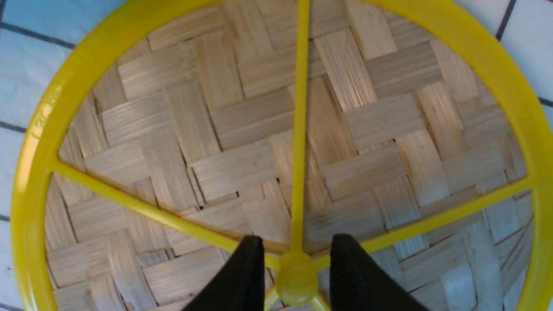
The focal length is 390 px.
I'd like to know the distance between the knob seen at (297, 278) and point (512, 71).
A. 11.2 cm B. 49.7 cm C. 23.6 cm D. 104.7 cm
A
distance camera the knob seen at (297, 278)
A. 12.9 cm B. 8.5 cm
A
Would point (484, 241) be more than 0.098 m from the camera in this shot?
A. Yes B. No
A
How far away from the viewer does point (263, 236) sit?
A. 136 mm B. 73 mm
A
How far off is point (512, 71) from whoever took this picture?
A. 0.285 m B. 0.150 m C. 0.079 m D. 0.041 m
B
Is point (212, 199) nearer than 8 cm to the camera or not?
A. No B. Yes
A
